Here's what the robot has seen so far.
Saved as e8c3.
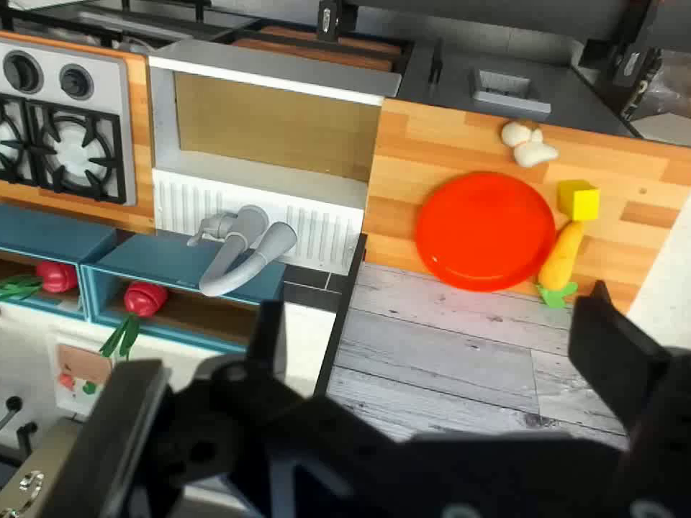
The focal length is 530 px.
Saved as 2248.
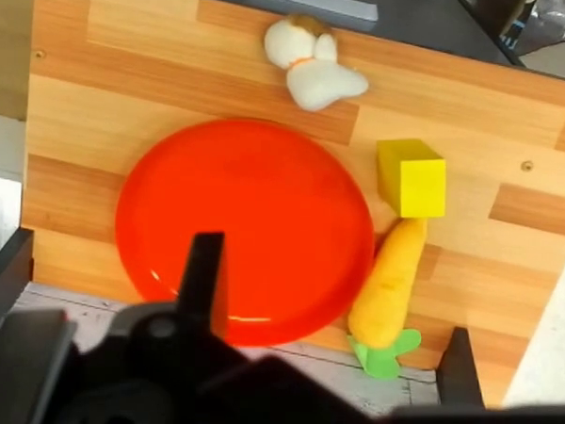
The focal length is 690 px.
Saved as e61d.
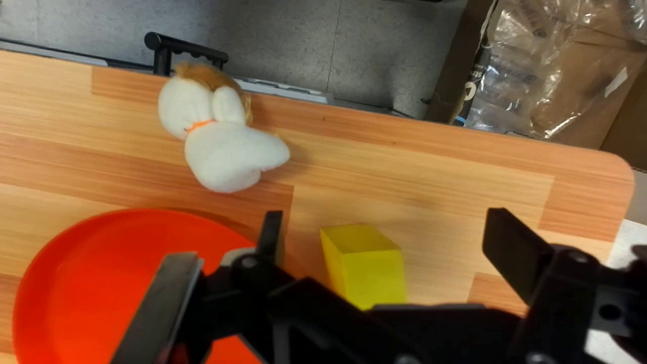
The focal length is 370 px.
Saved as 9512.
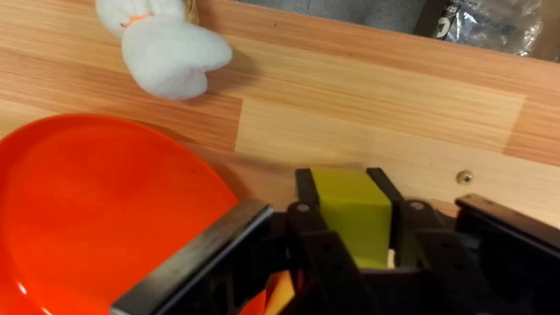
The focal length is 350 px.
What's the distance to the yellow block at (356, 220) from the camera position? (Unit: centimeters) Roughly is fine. 14 cm
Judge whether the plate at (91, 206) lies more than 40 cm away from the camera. no
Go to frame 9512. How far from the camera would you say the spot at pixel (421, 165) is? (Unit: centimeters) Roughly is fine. 18 cm
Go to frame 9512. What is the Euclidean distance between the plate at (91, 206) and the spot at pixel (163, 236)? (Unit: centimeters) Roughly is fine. 5 cm
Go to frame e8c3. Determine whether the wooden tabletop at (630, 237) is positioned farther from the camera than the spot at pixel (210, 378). yes
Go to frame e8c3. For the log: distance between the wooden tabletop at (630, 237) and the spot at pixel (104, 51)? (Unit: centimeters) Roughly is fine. 77 cm
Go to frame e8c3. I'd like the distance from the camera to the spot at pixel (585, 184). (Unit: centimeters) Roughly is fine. 68 cm
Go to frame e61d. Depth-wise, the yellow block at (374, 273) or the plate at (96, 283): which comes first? the yellow block
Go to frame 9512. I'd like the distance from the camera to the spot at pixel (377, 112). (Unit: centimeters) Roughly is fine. 18 cm
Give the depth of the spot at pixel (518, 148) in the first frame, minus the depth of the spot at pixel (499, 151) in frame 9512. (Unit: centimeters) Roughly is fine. 48 cm
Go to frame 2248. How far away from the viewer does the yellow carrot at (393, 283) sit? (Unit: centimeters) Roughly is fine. 49 cm
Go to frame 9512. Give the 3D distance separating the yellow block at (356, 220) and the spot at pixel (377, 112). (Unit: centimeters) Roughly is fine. 7 cm
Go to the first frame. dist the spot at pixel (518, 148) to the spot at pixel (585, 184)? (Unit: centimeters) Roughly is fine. 11 cm
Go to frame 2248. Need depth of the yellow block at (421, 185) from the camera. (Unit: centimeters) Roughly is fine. 43 cm
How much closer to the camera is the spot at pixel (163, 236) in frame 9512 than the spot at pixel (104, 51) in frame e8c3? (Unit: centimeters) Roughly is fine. 54 cm
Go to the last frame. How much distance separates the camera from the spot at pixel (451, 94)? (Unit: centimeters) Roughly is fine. 17 cm
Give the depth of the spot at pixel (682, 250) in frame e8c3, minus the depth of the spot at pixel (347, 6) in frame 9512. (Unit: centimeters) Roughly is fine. 36 cm
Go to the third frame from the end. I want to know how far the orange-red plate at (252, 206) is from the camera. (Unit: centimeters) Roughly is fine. 50 cm
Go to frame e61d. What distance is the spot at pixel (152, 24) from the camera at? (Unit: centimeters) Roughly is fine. 76 cm
